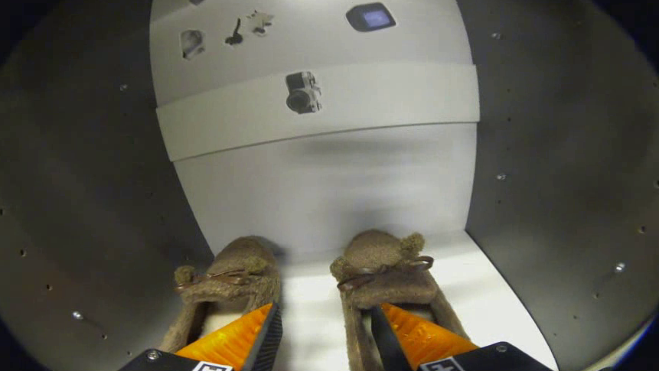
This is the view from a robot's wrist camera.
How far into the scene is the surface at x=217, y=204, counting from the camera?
approx. 10.5 inches
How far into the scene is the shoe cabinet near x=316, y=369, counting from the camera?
approx. 5.8 inches
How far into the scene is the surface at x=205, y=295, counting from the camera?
approx. 6.1 inches
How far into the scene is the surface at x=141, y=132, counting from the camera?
approx. 7.5 inches
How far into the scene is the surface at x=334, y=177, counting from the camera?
approx. 10.1 inches
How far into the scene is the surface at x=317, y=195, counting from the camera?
approx. 10.4 inches
